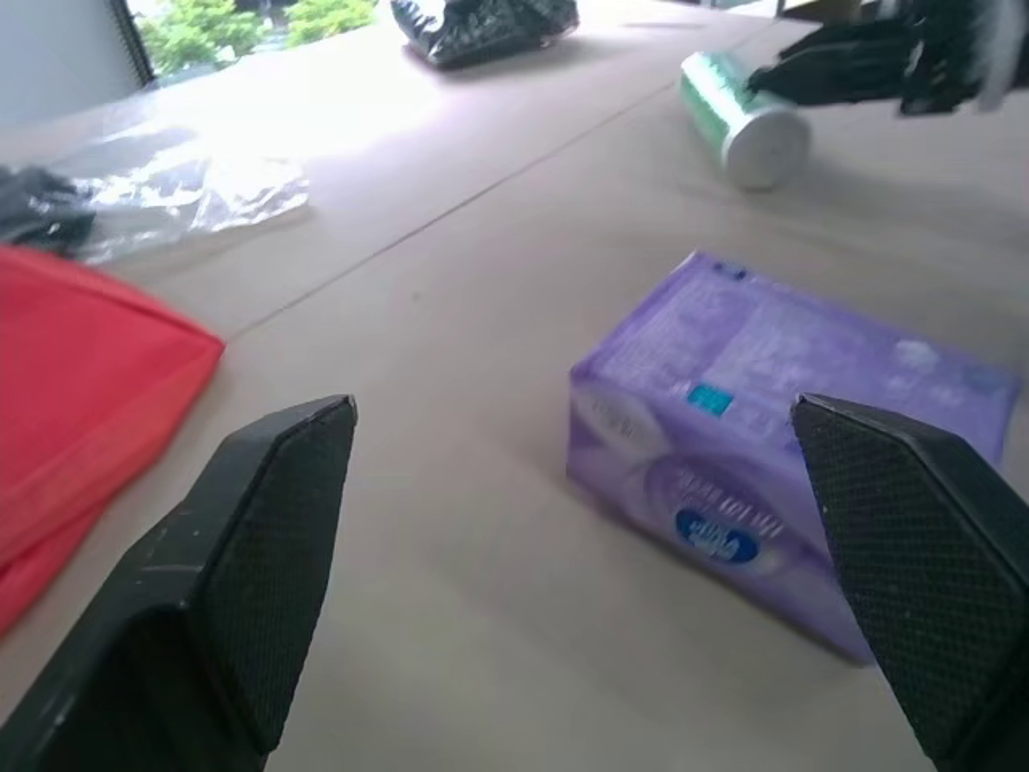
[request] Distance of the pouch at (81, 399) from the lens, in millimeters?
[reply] 244 mm
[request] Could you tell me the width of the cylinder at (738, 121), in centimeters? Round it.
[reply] 5 cm
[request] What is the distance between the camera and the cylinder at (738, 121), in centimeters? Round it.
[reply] 39 cm
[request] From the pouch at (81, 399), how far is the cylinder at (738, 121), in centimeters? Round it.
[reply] 38 cm
